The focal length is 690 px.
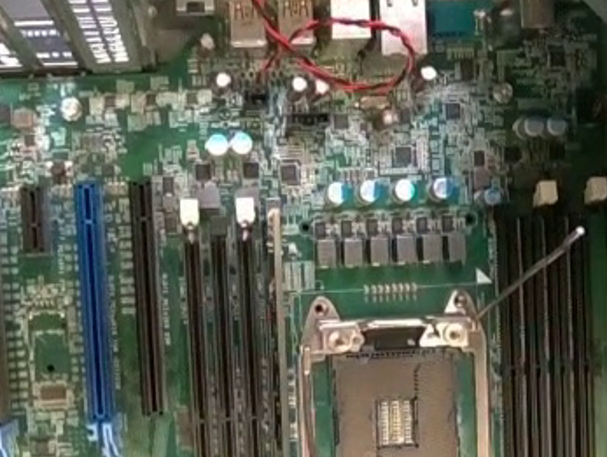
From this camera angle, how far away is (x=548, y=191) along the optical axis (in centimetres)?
27.4

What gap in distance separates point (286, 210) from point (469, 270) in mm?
78

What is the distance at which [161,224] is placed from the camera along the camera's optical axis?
0.878ft

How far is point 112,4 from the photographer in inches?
8.02

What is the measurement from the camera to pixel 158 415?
0.262 metres

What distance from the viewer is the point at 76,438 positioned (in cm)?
25.8

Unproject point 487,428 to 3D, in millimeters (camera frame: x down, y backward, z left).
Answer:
(82, -282, -75)

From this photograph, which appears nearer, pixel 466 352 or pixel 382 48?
pixel 382 48

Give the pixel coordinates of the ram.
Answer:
(279,333)

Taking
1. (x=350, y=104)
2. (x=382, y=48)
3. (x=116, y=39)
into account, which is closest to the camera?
(x=116, y=39)

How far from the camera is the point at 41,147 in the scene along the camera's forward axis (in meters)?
0.263

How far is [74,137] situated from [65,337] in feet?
0.256

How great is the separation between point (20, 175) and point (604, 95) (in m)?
0.231

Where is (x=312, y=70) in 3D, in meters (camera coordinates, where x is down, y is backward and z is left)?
(-0.061, -0.279, -0.003)

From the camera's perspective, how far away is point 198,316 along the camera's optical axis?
0.873ft

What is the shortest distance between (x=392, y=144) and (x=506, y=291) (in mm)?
73

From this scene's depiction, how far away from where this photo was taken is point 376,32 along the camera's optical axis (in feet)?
0.844

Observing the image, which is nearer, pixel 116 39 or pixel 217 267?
pixel 116 39

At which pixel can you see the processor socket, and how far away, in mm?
(397, 410), 277 mm
